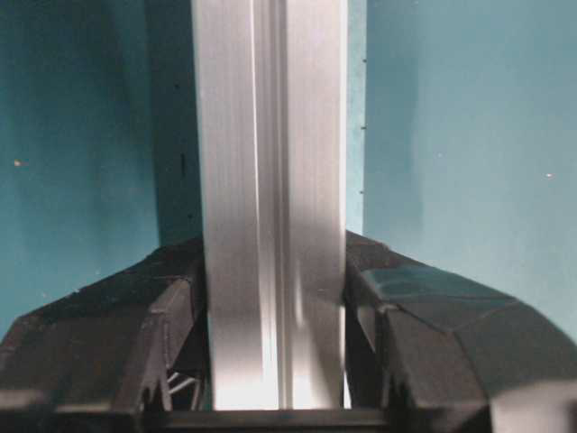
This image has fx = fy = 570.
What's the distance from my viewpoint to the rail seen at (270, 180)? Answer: Roughly 122 mm
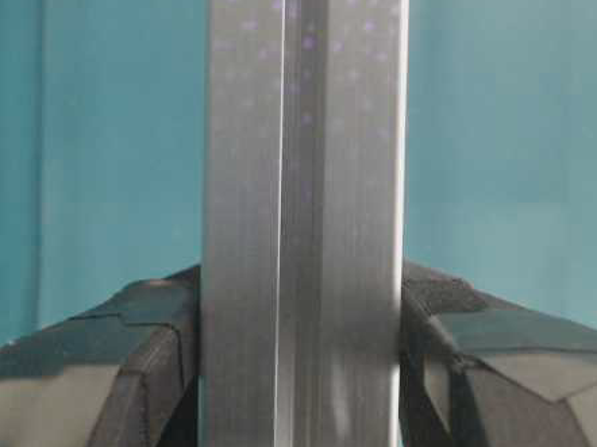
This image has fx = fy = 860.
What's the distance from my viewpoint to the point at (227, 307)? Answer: Roughly 123 mm
